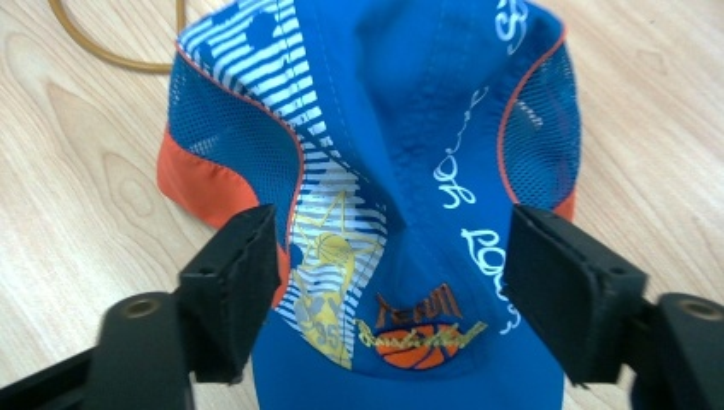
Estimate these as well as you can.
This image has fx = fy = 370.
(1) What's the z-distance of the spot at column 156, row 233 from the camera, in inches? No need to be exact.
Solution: Approximately 8 in.
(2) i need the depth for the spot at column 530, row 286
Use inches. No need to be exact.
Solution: Somewhere near 3 in.
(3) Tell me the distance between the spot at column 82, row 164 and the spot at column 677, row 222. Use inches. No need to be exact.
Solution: Close to 13 in.
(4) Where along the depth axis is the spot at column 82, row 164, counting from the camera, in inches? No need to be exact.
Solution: Around 8 in.
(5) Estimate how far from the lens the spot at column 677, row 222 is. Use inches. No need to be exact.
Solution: The spot at column 677, row 222 sits about 8 in away.
